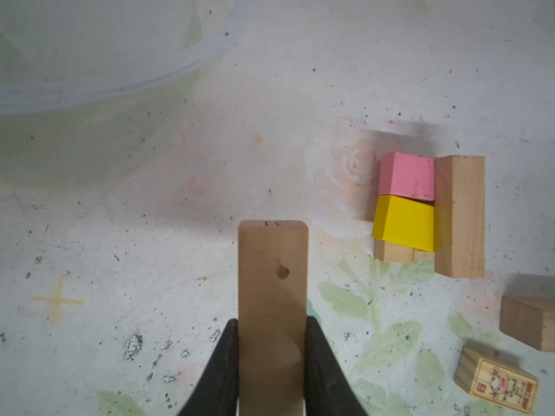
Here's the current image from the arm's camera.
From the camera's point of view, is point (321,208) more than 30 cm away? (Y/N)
N
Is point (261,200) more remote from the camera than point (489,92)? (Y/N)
N
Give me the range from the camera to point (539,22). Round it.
21 cm
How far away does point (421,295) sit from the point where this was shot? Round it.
20 cm
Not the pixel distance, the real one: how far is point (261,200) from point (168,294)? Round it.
9 cm
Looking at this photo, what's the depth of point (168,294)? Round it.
17 cm
